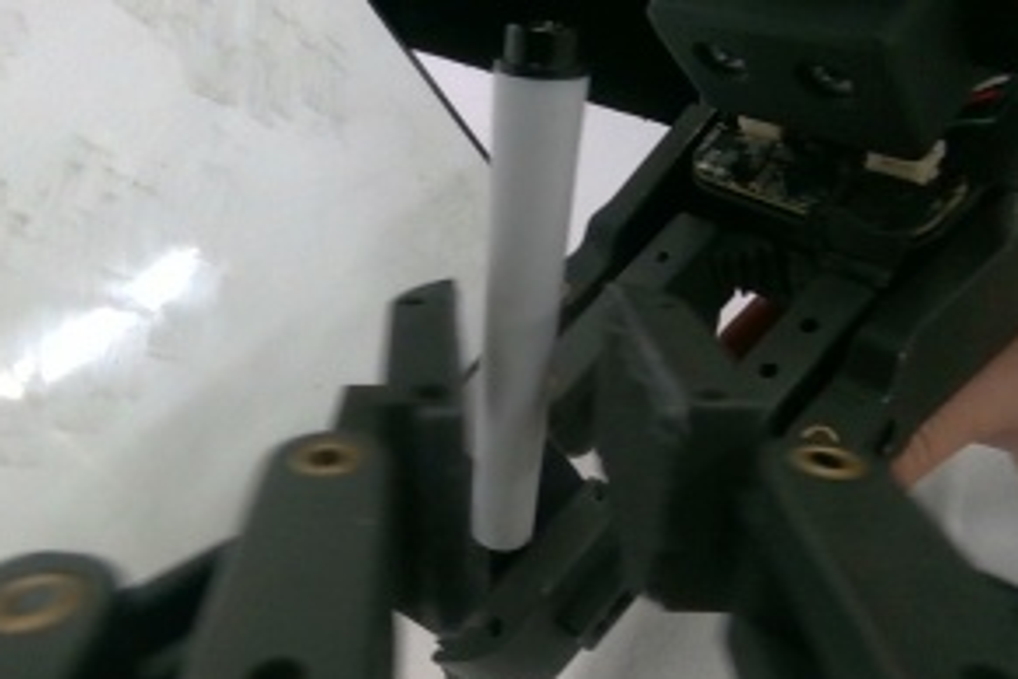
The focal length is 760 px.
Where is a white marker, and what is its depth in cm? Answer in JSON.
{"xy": [522, 299], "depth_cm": 10.5}
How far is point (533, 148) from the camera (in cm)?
9.5
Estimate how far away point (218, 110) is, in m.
0.224
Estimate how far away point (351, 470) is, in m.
0.078
